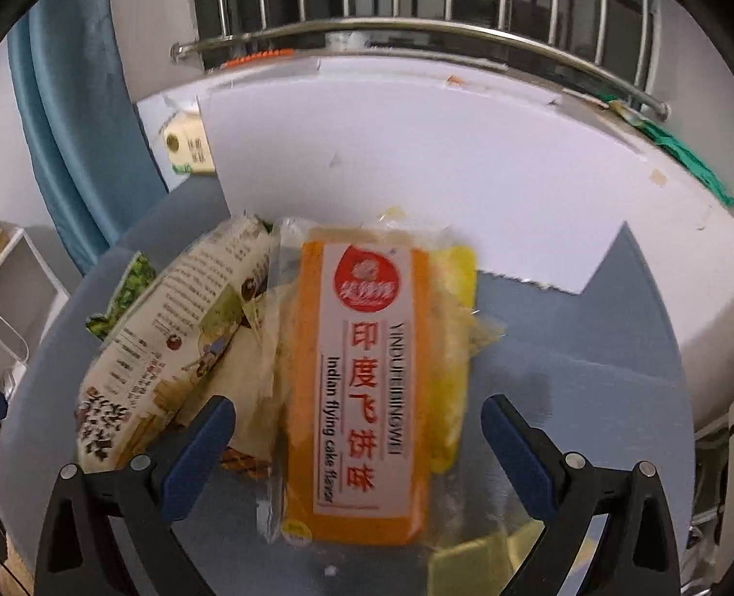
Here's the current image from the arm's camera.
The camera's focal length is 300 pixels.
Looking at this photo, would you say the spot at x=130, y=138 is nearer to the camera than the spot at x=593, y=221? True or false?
false
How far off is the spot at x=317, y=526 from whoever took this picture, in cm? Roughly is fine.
8
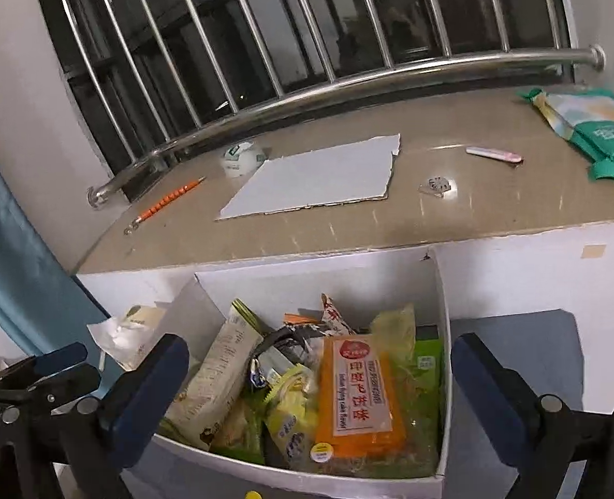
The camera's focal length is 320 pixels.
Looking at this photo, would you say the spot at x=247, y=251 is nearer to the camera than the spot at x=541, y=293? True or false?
false
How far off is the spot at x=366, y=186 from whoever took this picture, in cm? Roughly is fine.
39
